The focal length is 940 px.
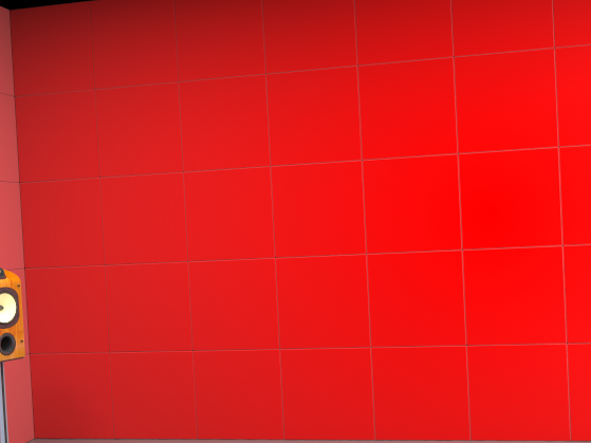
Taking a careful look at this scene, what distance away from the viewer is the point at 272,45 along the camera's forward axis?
5.10 meters

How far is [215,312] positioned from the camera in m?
5.18

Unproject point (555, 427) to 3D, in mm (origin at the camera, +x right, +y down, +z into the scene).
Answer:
(1331, 1057, 4818)

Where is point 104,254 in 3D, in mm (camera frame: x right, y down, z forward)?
(-1092, 187, 5308)

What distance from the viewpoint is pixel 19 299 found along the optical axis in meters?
4.16

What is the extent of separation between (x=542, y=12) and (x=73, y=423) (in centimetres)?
341

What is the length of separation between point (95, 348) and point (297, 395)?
3.94ft

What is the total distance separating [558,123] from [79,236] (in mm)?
2682

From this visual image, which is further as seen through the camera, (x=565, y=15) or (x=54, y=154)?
(x=54, y=154)

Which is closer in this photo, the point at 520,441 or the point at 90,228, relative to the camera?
the point at 520,441

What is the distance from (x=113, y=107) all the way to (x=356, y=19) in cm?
144

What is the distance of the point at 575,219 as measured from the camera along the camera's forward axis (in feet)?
15.7

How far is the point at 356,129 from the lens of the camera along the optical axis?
5.01 meters

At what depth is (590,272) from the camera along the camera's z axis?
188 inches

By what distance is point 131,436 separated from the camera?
5.28 m

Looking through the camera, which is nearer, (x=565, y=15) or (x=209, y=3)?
(x=565, y=15)

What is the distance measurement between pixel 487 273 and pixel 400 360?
647 mm

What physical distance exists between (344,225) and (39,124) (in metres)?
1.86

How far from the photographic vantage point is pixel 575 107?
4.79 metres

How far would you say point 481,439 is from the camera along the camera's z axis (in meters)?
4.89

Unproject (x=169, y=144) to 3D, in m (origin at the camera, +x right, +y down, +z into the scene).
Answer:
(-0.70, -0.43, 5.22)
